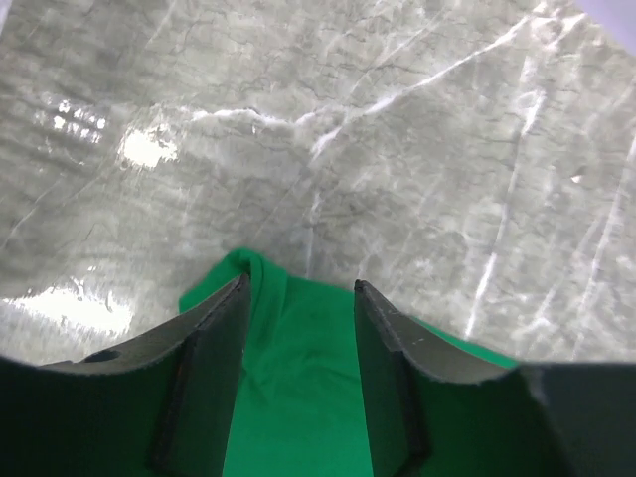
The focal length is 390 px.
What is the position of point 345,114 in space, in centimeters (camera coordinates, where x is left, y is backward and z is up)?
(-1.6, -21.4, 6.9)

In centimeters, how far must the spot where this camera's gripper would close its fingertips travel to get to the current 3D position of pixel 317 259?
7.3

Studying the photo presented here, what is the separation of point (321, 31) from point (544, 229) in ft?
0.65

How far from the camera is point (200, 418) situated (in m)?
0.09

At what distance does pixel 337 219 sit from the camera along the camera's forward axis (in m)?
0.22

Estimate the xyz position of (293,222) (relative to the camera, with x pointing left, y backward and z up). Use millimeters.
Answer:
(13, -214, 10)

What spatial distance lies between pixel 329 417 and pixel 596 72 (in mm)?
288

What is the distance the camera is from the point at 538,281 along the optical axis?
0.28 meters

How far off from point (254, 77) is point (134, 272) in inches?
4.55

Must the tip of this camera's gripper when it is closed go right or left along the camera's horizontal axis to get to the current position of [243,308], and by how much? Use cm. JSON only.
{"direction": "left", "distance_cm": 2.0}

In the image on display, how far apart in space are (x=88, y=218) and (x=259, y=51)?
0.12m

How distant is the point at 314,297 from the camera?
206 mm

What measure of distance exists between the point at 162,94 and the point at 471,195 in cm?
18.8

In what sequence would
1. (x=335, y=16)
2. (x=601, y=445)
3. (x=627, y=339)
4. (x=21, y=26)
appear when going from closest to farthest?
(x=601, y=445)
(x=21, y=26)
(x=335, y=16)
(x=627, y=339)

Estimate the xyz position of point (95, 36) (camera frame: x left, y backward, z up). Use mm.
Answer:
(99, -173, 92)

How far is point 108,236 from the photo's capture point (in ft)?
0.61

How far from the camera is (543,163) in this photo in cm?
26.0

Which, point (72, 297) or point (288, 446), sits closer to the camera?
point (72, 297)

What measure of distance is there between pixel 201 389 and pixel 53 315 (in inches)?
5.46

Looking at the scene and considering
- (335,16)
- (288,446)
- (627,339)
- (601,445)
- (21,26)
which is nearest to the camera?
(601,445)

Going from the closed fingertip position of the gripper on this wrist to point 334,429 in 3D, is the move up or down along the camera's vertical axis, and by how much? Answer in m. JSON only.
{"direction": "down", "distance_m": 0.097}

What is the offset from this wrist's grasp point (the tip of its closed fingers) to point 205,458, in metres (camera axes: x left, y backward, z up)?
(0.021, 0.055, -0.035)

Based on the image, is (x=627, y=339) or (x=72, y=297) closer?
(x=72, y=297)

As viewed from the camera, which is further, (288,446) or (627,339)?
(627,339)

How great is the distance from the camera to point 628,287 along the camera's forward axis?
1.002ft

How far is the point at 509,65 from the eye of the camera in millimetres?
240

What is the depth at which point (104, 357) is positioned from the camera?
75mm
